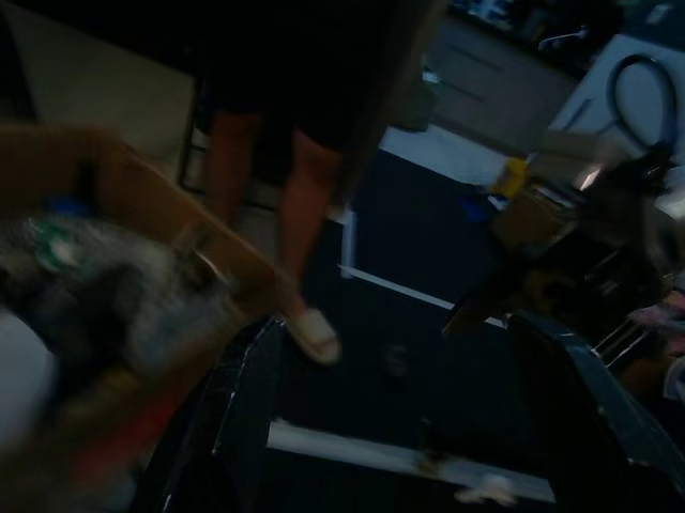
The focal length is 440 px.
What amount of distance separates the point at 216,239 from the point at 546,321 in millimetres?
418

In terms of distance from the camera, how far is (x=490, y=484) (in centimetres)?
94.1

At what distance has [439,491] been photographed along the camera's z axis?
2.973 feet

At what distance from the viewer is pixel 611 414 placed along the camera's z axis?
0.07m

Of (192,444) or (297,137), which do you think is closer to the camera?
(192,444)

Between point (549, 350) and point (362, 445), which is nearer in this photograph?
point (549, 350)

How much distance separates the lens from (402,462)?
36.68 inches

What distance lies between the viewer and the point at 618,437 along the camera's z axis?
0.220 ft

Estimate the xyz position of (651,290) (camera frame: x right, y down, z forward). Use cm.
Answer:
(14.5, 1.6, 21.1)

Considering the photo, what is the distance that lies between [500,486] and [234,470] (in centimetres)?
104.6

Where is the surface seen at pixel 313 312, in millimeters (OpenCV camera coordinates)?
(-94, 144, 1134)

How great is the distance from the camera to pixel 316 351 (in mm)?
1050

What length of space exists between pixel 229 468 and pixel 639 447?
6.4 centimetres

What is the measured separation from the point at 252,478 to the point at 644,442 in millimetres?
66

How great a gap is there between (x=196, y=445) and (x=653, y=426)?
7.2cm

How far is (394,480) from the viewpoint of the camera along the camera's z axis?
88.5cm

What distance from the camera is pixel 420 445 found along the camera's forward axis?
0.97m

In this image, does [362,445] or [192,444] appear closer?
[192,444]

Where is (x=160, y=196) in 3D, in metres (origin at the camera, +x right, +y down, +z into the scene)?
(-0.213, -0.069, 0.490)

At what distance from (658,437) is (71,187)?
599 mm

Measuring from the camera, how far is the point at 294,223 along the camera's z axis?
1.13m
